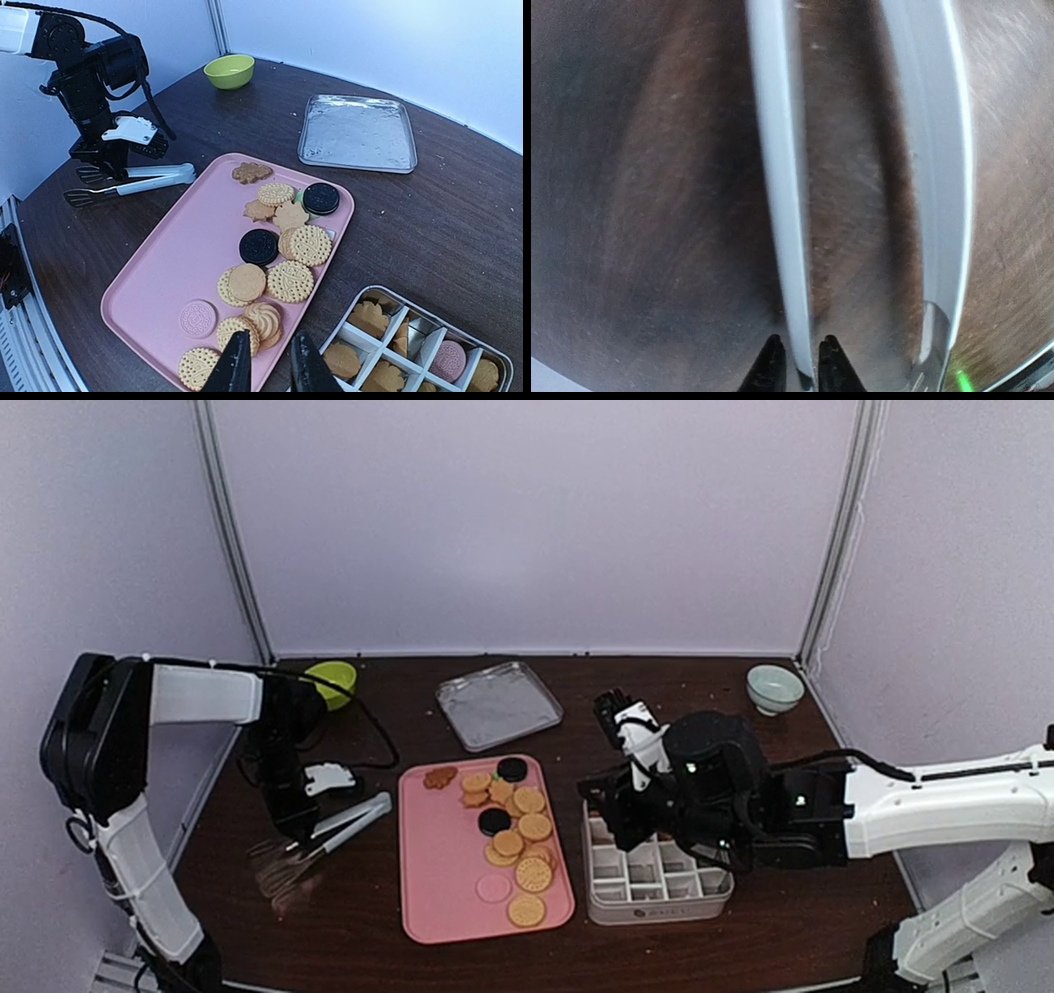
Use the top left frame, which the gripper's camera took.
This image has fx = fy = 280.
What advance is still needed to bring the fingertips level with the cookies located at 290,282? About 0.155 meters
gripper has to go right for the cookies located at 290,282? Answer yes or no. Yes
